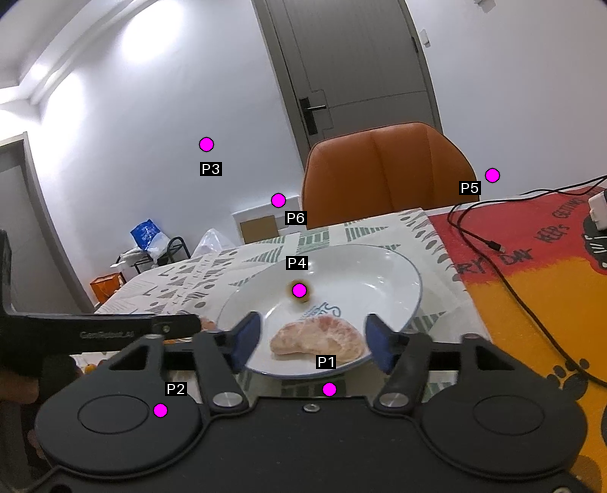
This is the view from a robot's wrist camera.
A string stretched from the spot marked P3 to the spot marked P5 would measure 1.65 metres.
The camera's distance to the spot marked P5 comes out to 1.05 metres.
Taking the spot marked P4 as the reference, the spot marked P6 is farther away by 1.44 metres.
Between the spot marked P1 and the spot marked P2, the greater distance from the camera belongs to the spot marked P1.
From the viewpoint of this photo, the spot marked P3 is 1.66 metres away.
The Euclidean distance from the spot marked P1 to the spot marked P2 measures 0.19 metres.
